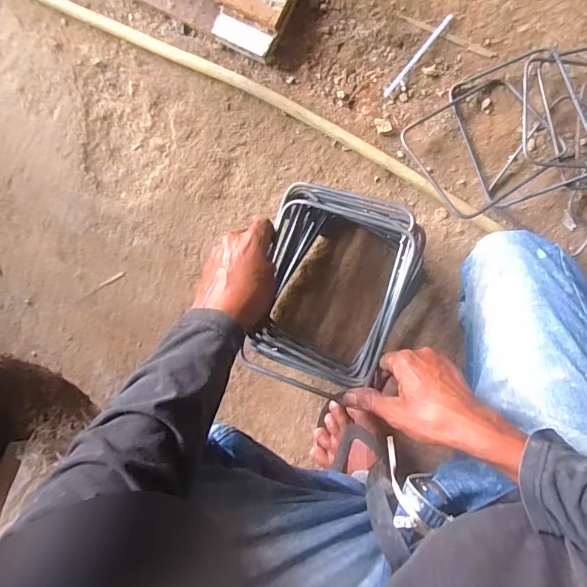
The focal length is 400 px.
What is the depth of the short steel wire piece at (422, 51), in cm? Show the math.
Edge pixels: (453, 15), (385, 98)
Physical span ≈ 17.6 cm
Apparent span = √((453 - 385)² + (98 - 15)²) = 107 px
Distance from the camera = focal length × physical span / apparent span = 400 × 17.6 / 107 = 65.8 cm
